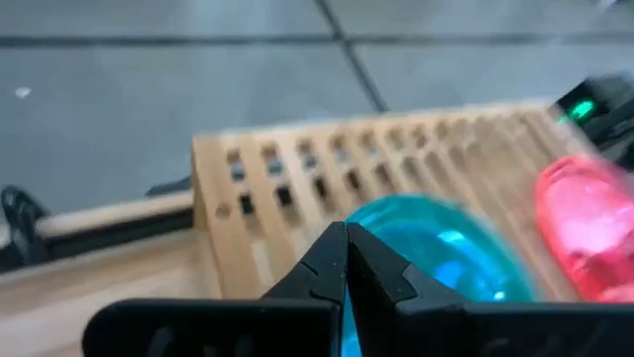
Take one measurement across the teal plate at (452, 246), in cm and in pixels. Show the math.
Actual size ≈ 12.5 cm
Endpoints: (378, 200), (536, 298)
Size in pixels = √((536 - 378)² + (298 - 200)²) = 186 px
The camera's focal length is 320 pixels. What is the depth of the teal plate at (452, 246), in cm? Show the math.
Distance from the camera = focal length · actual size / size in pixels = 320 · 12.5 / 186 = 21.5 cm
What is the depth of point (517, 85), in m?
2.414
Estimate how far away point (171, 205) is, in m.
0.350
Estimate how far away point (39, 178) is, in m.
1.112
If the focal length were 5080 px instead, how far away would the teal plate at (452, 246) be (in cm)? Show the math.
Distance from the camera = focal length · actual size / size in pixels = 5080 · 12.5 / 186 = 341.4 cm
